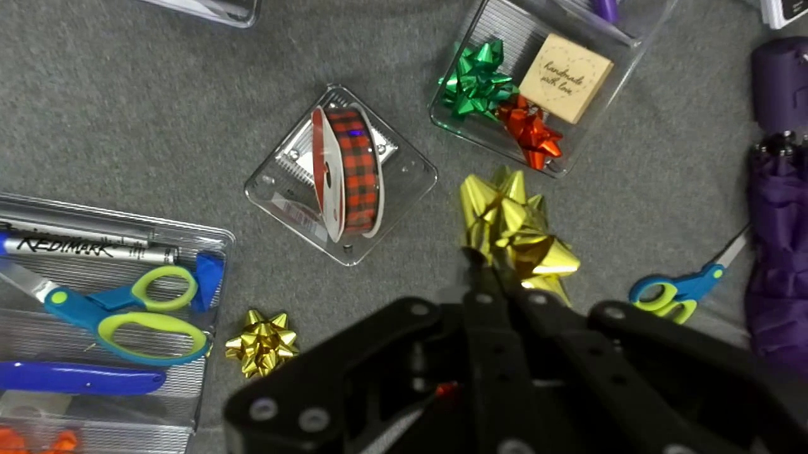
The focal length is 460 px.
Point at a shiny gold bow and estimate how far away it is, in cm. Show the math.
Pixel: (262, 347)
Endpoints: (235, 357), (286, 323)
Size in pixels = sqrt((286 - 235)**2 + (357 - 323)**2) = 61 px
True size ~ 6.0 cm
Distance from the camera = focal length * true size / size in pixels = 460 * 6.0 / 61 = 45.2 cm
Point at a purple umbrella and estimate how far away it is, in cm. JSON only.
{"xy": [778, 181], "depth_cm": 42.1}
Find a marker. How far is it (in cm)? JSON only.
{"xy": [65, 248], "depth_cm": 36.4}
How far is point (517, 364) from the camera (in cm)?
9.3
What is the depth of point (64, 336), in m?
0.38
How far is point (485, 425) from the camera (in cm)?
7.3
